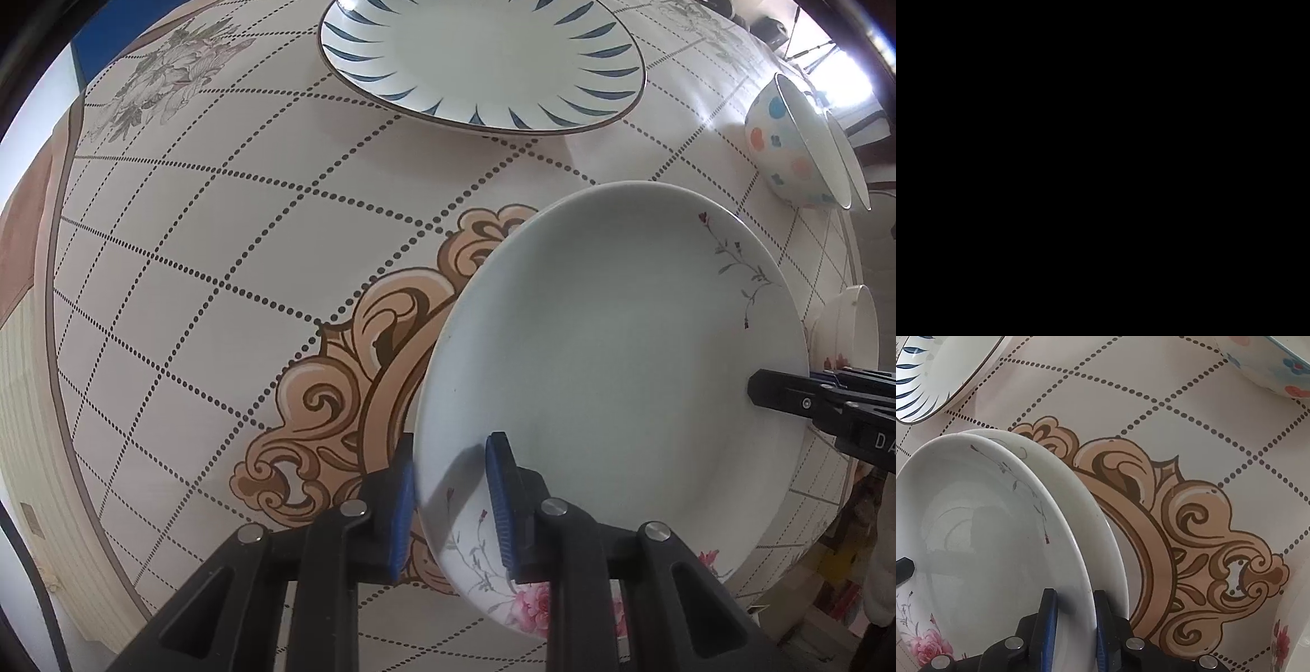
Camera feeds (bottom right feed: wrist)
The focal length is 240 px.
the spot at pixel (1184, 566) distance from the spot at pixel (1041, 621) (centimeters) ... 8.3
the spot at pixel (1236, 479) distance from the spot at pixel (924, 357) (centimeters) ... 31.7
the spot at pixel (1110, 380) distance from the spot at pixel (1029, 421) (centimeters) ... 5.8
